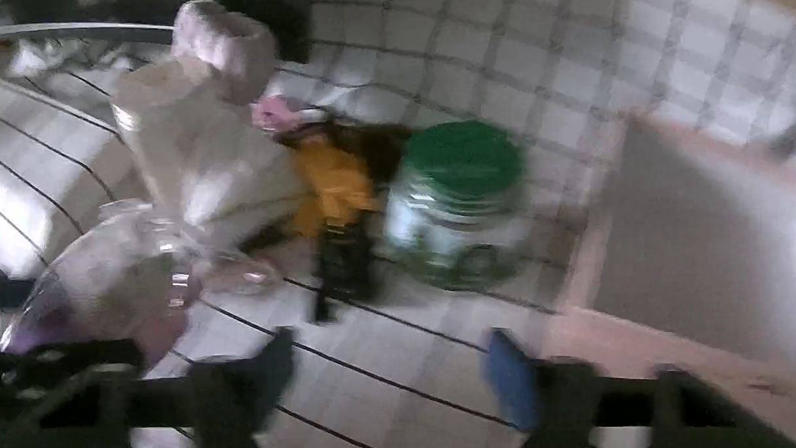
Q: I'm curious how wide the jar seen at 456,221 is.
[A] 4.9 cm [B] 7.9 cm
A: B
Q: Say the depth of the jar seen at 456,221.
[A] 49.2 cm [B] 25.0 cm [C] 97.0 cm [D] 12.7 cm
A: B
